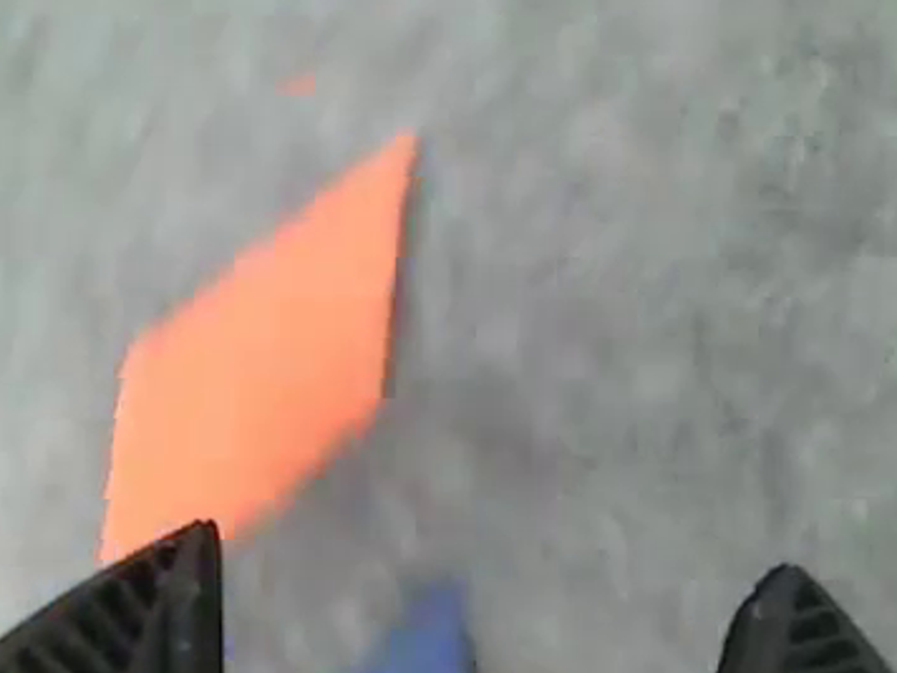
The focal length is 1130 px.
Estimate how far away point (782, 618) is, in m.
0.11
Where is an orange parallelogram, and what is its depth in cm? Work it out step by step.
Pixel: (263, 354)
Edges: (206, 285), (339, 449)
Apparent size = sqrt((339 - 206)**2 + (449 - 285)**2) = 211 px
Actual size ~ 2.9 cm
Depth = focal length * actual size / apparent size = 1130 * 2.9 / 211 = 15.5 cm
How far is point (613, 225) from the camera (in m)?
0.16
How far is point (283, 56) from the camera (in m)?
0.16
